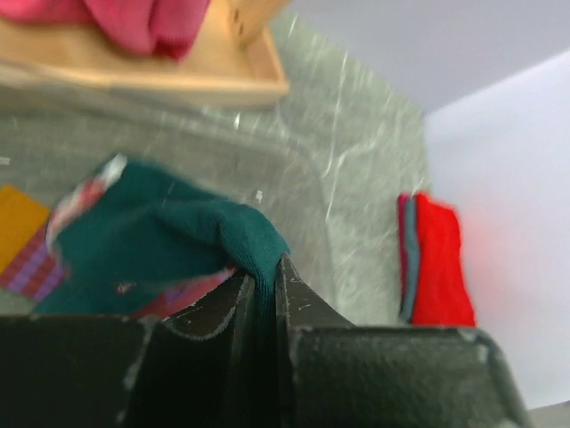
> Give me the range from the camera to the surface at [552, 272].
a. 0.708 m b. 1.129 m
a
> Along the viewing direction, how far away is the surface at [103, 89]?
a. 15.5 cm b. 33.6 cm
b
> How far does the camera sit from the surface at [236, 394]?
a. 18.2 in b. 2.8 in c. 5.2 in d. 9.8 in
b
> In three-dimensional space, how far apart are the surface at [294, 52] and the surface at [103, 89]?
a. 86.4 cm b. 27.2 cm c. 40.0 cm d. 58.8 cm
c
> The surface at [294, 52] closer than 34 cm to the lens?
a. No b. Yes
a
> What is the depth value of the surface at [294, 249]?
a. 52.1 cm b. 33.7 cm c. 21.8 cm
a
